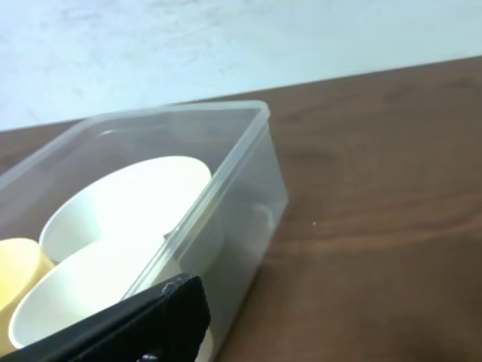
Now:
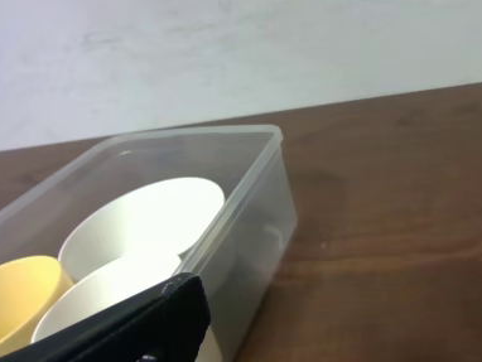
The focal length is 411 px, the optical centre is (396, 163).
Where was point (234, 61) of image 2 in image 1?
[219, 37]
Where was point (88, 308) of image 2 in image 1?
[70, 293]
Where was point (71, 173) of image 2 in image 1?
[50, 153]
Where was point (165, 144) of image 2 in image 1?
[148, 122]
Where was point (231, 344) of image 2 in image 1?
[222, 326]
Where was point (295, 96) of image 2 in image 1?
[285, 73]
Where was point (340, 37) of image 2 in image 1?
[329, 10]
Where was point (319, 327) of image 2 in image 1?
[311, 305]
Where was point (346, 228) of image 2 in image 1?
[338, 206]
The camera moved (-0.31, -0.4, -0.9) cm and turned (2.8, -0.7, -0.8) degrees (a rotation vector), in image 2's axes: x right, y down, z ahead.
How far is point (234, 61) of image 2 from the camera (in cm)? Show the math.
Same point in image 1: (219, 37)
Lens distortion: small
With the camera's turn undone = (219, 37) rotated by (-2.8, 0.7, 0.8) degrees = (229, 57)
Disparity in x = 229 - 234 = -5 px, too small to triangulate
Depth ≈ 57.6 cm
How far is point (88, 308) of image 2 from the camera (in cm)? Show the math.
Same point in image 1: (70, 293)
Lens distortion: small
With the camera's turn undone = (70, 293) rotated by (-2.8, 0.7, 0.8) degrees = (71, 309)
Disparity in x = 71 - 88 = -17 px
Pixels from centre = 71 - 396 = -325 px
Depth = (focal length × move right - pixels from centre × move ahead) / disparity = (411 × (-0.31) - (-325) × (-0.9)) / (-17) = (-127.41 - 292.5) / (-17) = -419.91 / (-17) = 24.7 cm
